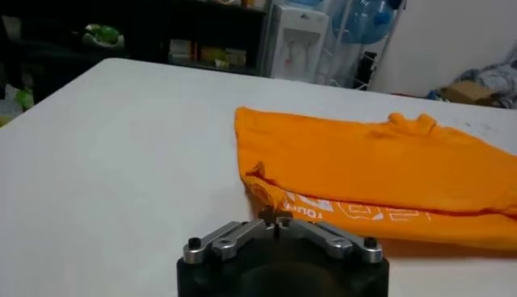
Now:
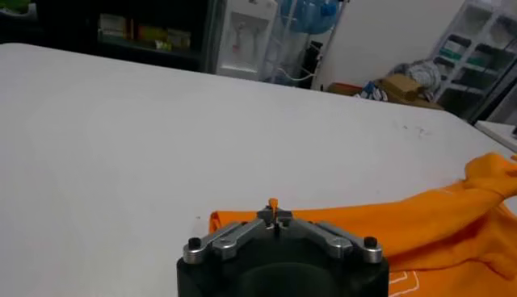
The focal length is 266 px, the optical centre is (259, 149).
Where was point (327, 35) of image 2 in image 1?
[381, 45]
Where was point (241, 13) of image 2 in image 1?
[293, 28]
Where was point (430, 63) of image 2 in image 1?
[506, 67]
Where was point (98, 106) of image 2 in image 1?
[172, 100]
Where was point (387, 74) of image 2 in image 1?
[451, 82]
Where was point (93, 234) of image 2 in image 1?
[170, 188]
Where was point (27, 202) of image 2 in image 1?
[124, 163]
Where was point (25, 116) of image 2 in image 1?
[121, 107]
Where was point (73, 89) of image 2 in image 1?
[154, 89]
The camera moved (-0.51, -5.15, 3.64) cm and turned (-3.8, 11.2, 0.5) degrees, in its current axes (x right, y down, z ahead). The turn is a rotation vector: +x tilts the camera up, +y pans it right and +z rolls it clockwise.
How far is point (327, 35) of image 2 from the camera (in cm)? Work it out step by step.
Same point in image 1: (381, 45)
Lens distortion: small
With the camera's turn undone = (381, 45) rotated by (3.8, -11.2, -0.5) degrees = (324, 31)
Parallax in y = 31 − 35 = -4 px, too small to triangulate
Estimated depth ≈ 208.8 cm
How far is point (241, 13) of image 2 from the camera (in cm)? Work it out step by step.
Same point in image 1: (293, 28)
Lens distortion: small
With the camera's turn undone = (293, 28) rotated by (3.8, -11.2, -0.5) degrees = (240, 7)
Parallax in y = 7 − 13 = -6 px, too small to triangulate
Estimated depth ≈ 148.3 cm
